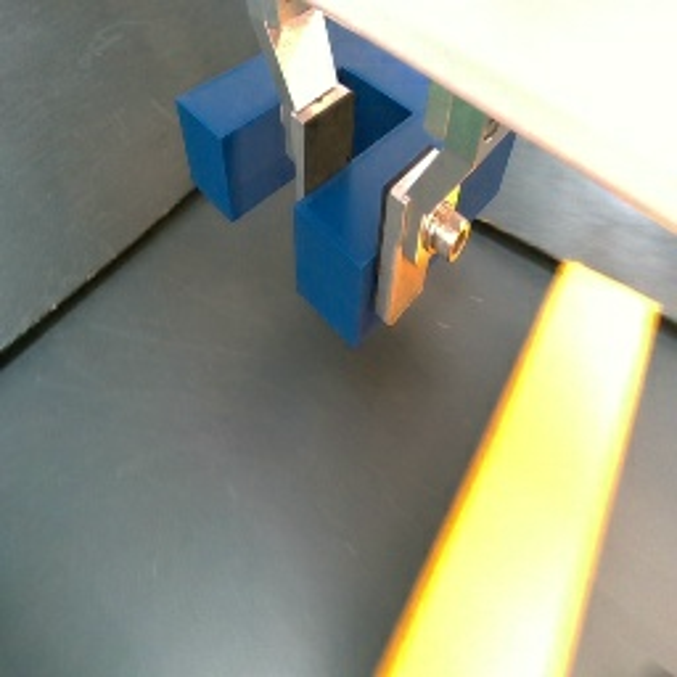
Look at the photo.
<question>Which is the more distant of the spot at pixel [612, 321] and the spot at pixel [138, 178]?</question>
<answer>spot at pixel [138, 178]</answer>
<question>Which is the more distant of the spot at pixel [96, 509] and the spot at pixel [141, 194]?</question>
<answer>spot at pixel [141, 194]</answer>
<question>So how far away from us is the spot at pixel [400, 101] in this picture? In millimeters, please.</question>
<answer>189</answer>
